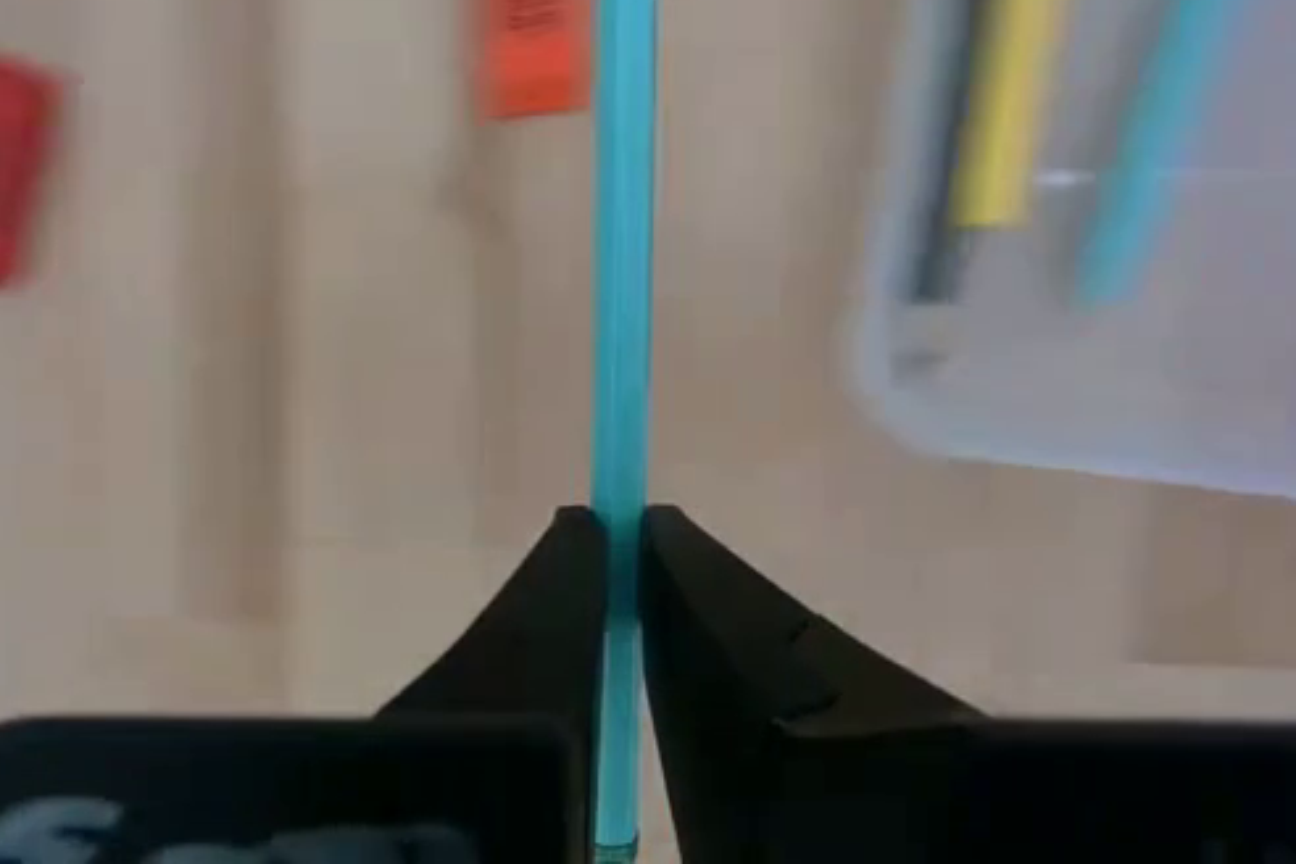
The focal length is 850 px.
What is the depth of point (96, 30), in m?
0.186
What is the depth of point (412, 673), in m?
0.203
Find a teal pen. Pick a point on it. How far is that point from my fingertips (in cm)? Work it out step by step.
Where the fingertips would meet: pixel (612, 536), depth: about 10.9 cm
Teal pen: pixel (1186, 59), depth: about 16.9 cm
Ahead = object depth - fingertip depth = 16.9 - 10.9 = 6.0 cm
Right of the fingertips: about 12.1 cm
Down from the fingertips: about -8.5 cm
Total distance = sqrt(ahead^2 + right^2 + down^2) = sqrt(6.0^2 + 12.1^2 + (-8.5)^2) = 16.0 cm
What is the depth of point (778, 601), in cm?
7.7
